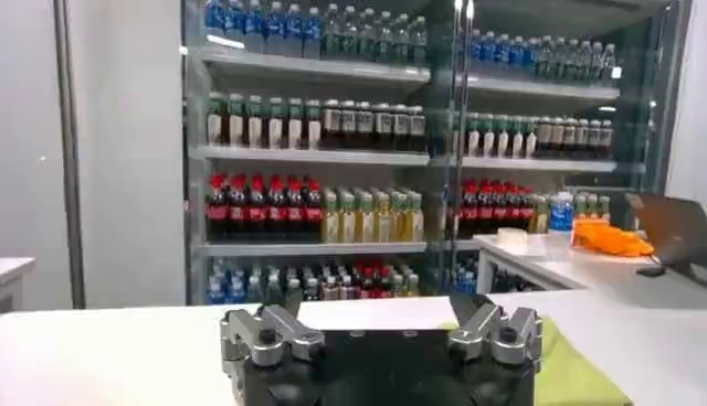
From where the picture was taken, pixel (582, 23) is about 1.65 m away.
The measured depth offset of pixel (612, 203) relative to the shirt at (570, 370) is 1.24 m.
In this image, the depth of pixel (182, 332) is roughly 0.58 m.
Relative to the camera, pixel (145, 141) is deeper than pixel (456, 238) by 0.23 m.
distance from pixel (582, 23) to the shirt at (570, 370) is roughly 1.74 m
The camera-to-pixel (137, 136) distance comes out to 1.73 m.
